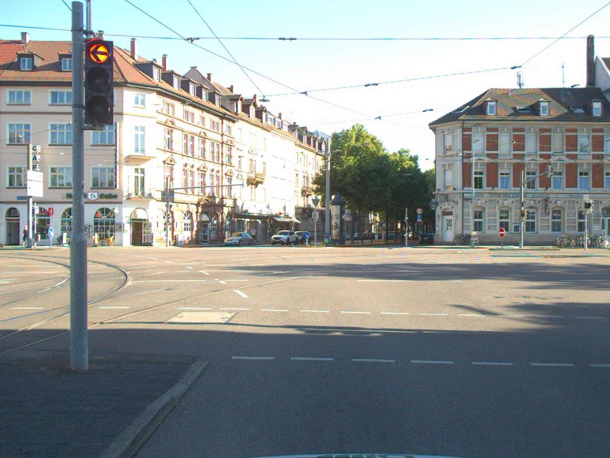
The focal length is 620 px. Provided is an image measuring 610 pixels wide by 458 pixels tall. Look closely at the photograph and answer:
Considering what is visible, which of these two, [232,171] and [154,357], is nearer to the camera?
[154,357]

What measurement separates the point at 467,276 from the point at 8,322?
1283cm

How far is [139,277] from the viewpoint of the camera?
17.6m

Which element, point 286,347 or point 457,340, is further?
point 457,340

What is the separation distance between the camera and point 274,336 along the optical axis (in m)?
8.36

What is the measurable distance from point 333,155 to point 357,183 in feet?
13.2

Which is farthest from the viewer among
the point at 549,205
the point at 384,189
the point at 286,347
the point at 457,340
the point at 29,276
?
the point at 384,189

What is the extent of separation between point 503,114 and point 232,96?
3549 centimetres

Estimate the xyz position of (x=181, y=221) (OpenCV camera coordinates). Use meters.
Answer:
(-12.73, -0.77, 64.31)

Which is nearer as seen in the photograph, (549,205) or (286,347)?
(286,347)

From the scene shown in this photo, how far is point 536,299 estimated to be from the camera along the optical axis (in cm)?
1286

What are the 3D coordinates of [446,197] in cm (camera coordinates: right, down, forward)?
(1361, -285, 5852)

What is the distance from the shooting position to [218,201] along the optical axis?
73017 millimetres

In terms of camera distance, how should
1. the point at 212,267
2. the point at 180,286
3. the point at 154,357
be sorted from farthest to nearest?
the point at 212,267, the point at 180,286, the point at 154,357

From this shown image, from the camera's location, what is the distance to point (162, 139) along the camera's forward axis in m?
60.8

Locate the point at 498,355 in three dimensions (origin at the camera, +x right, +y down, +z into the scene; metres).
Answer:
(2.34, 1.46, 7.37)

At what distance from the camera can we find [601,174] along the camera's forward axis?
56.9m

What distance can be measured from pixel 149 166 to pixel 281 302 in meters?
50.0

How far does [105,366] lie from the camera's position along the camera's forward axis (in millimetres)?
6446

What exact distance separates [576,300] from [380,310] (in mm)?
4653

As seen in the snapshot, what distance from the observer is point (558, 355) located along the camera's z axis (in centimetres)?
742

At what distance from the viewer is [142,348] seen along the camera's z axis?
7343mm

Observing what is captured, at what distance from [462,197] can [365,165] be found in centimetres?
1456
